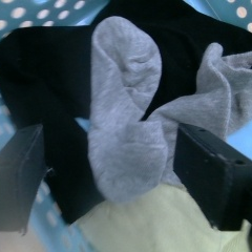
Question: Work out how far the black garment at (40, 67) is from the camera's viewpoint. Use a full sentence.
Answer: From the lens, the black garment at (40, 67) is about 0.182 m away.

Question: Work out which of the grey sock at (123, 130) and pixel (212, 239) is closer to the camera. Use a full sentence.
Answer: Between the grey sock at (123, 130) and pixel (212, 239), the lens is nearest to the grey sock at (123, 130).

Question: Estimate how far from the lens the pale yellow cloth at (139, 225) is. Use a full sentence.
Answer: The scene depth at the pale yellow cloth at (139, 225) is 0.193 m.

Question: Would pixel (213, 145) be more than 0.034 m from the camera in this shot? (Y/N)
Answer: Y

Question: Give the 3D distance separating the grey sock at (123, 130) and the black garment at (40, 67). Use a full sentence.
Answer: A straight line from the grey sock at (123, 130) to the black garment at (40, 67) would be 0.088 m long.

